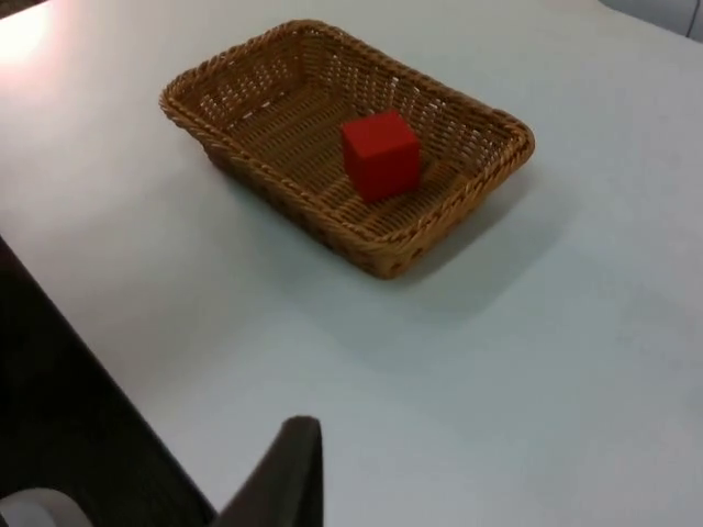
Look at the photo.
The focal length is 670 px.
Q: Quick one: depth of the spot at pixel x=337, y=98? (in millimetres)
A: 666 millimetres
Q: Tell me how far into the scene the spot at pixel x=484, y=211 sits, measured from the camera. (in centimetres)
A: 56.1 centimetres
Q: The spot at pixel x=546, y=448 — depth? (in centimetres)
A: 41.8 centimetres
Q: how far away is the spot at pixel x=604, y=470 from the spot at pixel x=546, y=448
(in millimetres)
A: 35 millimetres
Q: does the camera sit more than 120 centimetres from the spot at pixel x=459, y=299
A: nope
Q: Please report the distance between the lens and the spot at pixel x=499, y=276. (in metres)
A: 0.514 metres
